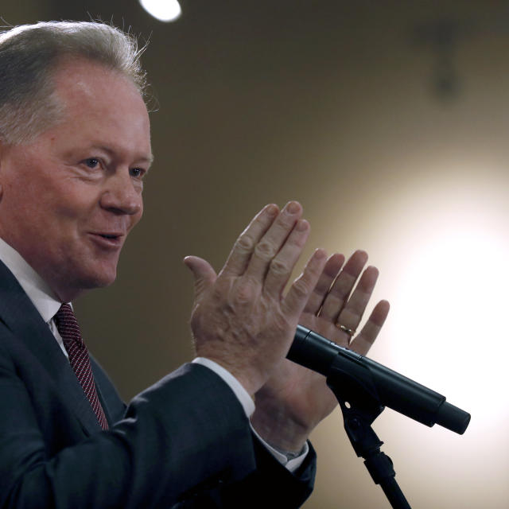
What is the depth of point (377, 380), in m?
3.229
